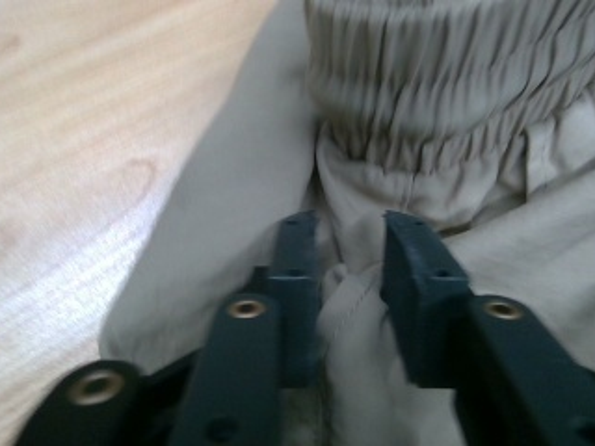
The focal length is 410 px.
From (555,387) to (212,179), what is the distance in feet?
0.270

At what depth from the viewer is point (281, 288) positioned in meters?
0.075

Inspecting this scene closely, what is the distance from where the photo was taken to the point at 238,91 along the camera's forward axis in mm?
120

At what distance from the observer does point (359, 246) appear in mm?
103

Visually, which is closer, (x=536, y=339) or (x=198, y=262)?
(x=536, y=339)

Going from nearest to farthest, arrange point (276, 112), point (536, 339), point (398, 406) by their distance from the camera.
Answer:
point (536, 339)
point (398, 406)
point (276, 112)

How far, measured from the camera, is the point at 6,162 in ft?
0.402

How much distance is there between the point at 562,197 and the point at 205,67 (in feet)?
0.399

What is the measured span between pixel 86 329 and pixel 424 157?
10.3 centimetres

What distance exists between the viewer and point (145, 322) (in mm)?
89

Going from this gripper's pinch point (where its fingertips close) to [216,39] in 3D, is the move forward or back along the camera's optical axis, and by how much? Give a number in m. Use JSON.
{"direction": "forward", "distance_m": 0.029}

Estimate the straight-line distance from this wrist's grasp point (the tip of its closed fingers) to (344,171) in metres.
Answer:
0.022

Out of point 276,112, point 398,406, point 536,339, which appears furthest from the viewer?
point 276,112

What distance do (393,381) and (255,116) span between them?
78mm

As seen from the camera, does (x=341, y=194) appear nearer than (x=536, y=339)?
No

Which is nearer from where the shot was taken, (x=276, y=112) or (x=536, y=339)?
(x=536, y=339)

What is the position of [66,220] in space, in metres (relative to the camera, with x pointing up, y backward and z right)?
(0.001, -0.118, -0.067)

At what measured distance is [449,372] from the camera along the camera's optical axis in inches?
2.91

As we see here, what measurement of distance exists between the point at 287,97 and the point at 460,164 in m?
0.055

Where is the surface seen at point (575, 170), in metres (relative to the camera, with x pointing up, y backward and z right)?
(0.017, -0.125, 0.089)

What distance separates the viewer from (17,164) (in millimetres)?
123

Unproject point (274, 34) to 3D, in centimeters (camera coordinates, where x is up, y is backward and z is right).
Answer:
(6.4, -13.7, -0.8)

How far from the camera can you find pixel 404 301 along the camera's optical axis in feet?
0.264

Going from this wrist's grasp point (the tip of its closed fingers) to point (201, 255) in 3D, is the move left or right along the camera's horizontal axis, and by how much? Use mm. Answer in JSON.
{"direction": "left", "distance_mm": 36}

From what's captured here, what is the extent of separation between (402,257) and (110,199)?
0.285 ft

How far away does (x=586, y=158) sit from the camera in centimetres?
12.6

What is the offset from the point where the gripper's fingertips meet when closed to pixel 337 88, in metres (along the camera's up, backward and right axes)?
(0.047, -0.004, -0.002)
